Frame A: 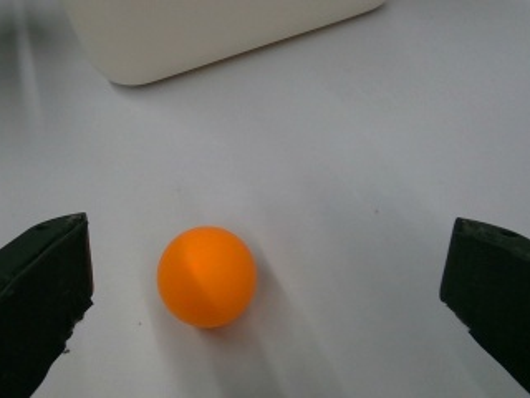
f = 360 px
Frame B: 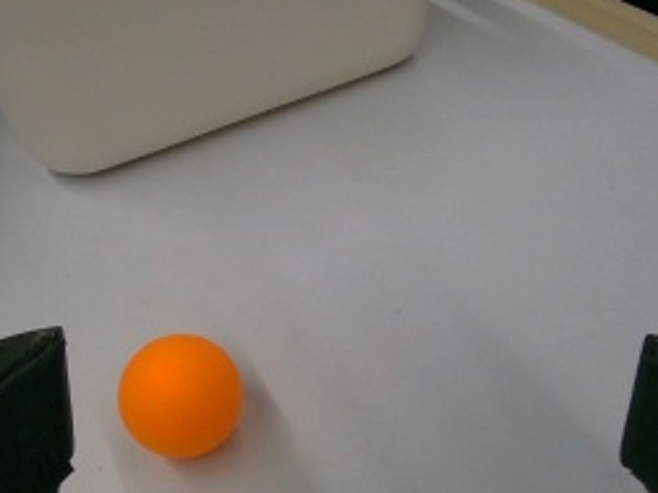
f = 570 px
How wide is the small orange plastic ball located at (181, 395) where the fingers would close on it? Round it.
0.04 meters
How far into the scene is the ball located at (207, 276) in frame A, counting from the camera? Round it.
0.13 meters
